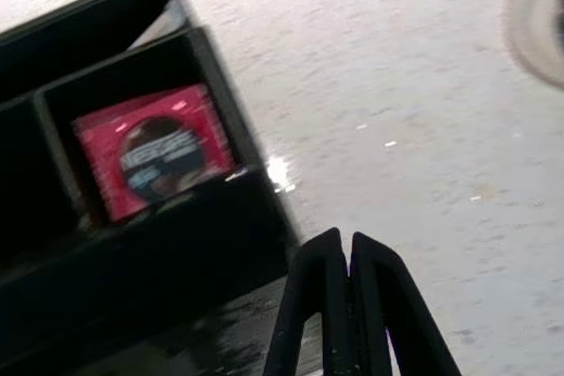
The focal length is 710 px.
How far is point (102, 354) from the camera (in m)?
0.352
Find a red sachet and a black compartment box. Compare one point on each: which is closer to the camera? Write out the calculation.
Red sachet: pixel (151, 139), depth ≈ 35.1 cm
Black compartment box: pixel (46, 280), depth ≈ 31.6 cm
Depths: 31.6 < 35.1
Answer: black compartment box
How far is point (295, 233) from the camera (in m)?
0.372
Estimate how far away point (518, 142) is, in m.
0.377
